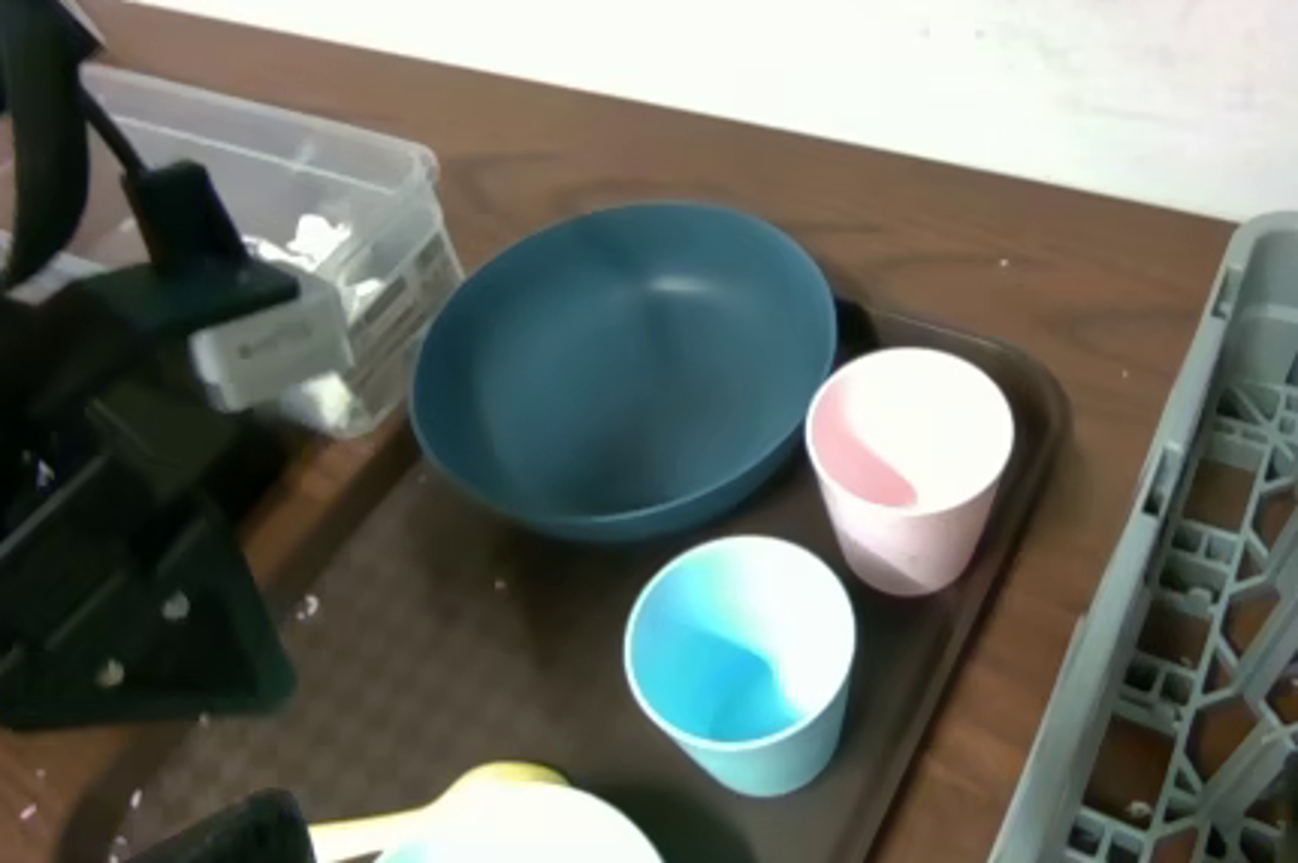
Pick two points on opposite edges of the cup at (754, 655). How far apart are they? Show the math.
Real span ≈ 8.1 cm
Edge pixels: (672, 738), (834, 576)
Span in pixels = √((834 - 672)² + (738 - 576)²) = 229 px
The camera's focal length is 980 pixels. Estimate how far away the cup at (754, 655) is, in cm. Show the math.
Depth = focal length · real span / span in pixels = 980 · 8.1 / 229 = 34.7 cm
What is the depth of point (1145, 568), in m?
0.311
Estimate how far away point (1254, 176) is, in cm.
50.0
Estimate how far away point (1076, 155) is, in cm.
53.8
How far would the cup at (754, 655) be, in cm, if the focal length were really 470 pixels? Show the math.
Depth = focal length · real span / span in pixels = 470 · 8.1 / 229 = 16.6 cm
